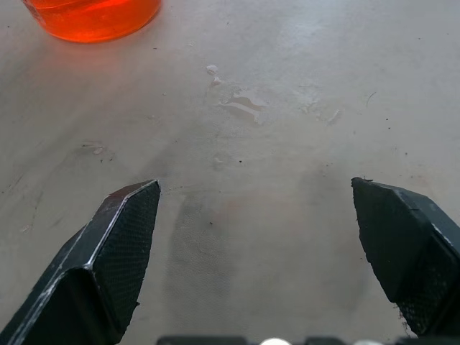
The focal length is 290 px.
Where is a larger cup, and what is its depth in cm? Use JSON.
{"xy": [92, 16], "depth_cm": 15.0}
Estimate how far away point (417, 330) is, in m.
0.065
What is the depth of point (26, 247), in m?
0.105
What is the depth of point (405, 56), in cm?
14.7
